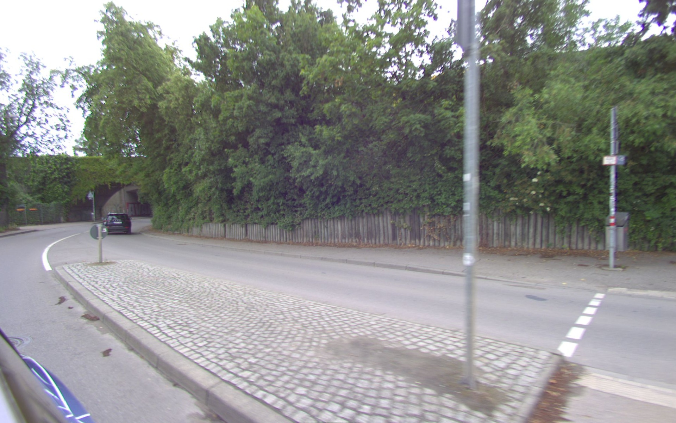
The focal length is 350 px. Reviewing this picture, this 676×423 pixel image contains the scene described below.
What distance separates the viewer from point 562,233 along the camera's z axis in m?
10.2

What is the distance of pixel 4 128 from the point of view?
26031 mm

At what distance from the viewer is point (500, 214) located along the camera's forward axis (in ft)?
35.7

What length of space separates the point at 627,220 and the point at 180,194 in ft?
74.3

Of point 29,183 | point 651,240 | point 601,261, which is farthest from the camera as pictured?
point 29,183

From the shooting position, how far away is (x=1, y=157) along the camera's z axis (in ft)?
86.8

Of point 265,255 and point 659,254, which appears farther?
point 265,255

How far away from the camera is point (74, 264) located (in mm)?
9114

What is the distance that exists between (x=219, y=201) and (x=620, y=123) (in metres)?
16.3

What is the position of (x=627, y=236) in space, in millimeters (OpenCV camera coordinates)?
(6668, 569, 7957)

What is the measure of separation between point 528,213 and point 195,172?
15737mm

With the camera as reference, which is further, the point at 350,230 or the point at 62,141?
the point at 62,141

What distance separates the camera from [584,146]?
29.6 feet

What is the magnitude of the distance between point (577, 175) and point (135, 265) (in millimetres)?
11786

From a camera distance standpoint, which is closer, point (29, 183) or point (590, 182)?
point (590, 182)

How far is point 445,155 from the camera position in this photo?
11030 mm

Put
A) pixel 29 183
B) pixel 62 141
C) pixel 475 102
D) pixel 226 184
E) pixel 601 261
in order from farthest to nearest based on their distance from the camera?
pixel 29 183 > pixel 62 141 > pixel 226 184 > pixel 601 261 > pixel 475 102

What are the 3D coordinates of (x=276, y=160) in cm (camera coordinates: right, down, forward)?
(-230, -197, 1436)

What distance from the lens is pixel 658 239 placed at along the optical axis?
9297mm

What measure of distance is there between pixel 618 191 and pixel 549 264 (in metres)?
3.31

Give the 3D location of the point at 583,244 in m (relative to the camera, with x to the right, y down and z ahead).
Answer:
(7.20, 0.95, 10.10)

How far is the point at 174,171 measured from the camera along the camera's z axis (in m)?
21.1

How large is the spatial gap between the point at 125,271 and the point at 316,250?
6.23 meters
